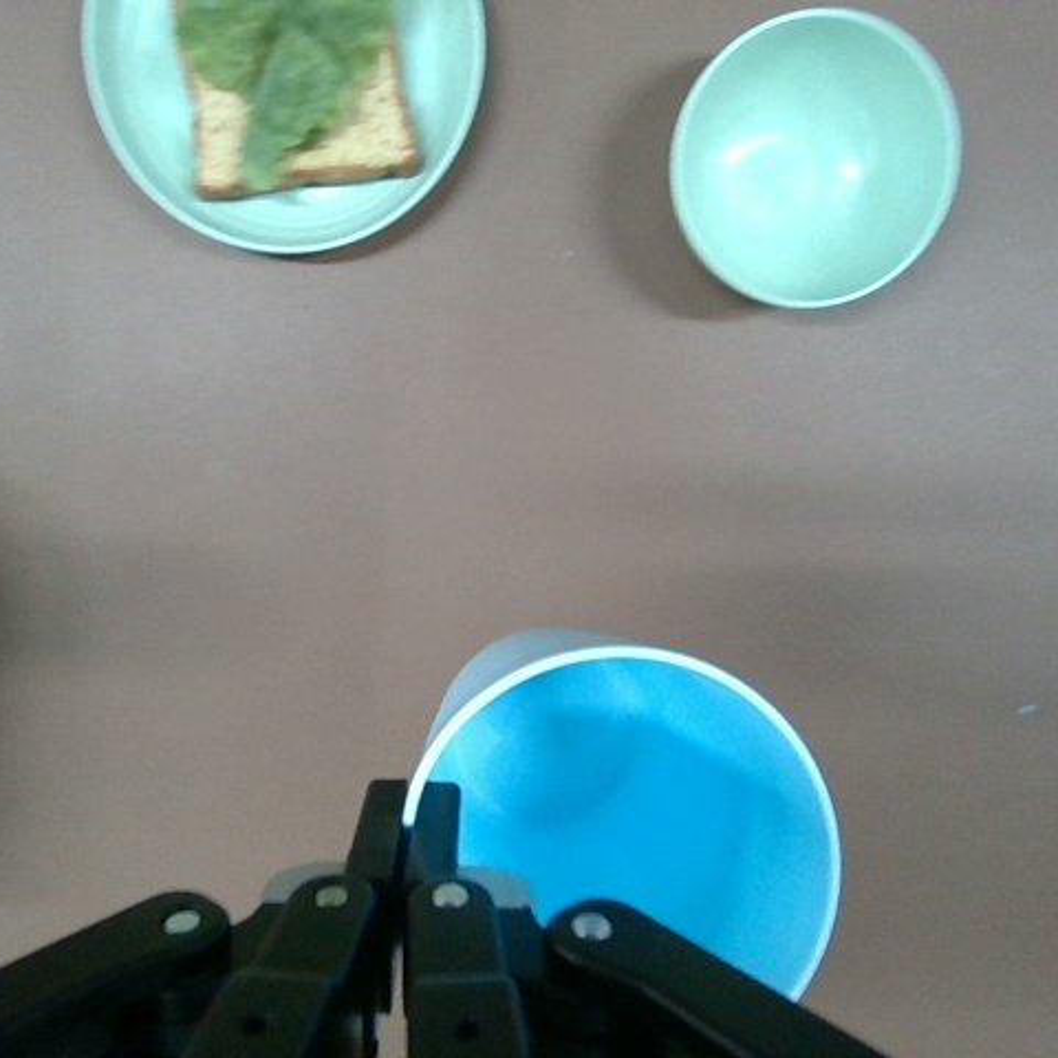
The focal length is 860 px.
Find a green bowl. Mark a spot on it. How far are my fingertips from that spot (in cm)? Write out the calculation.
Where the fingertips would meet: at (411, 861), depth ≈ 16.4 cm
Green bowl: at (818, 142), depth ≈ 44.1 cm
Ahead = object depth - fingertip depth = 44.1 - 16.4 = 27.7 cm
Right of the fingertips ≈ 19.4 cm
Down from the fingertips ≈ -26.8 cm
Total distance = √(ahead² + right² + down²) = √(27.7² + 19.4² + (-26.8)²) = 43.1 cm
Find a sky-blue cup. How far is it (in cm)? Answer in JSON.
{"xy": [627, 772], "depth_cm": 22.1}
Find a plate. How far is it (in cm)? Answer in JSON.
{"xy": [137, 89], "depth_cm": 43.8}
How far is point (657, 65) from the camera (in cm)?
44.6
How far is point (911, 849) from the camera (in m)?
0.52
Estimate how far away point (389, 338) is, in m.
0.47
